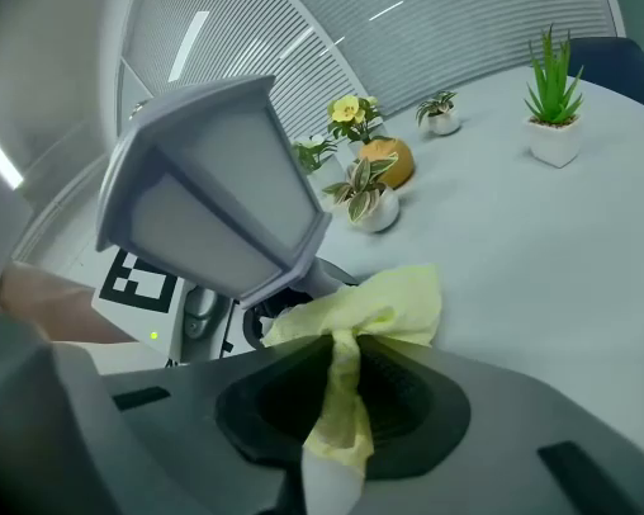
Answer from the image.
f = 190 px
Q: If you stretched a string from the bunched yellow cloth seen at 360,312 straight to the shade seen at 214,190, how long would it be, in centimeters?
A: 8.4
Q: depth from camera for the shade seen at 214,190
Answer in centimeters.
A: 4.0
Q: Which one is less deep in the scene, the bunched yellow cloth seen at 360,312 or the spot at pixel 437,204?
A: bunched yellow cloth seen at 360,312
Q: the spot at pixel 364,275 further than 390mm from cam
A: no
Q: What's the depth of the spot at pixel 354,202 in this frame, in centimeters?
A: 18.4
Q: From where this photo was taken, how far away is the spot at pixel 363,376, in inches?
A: 3.2
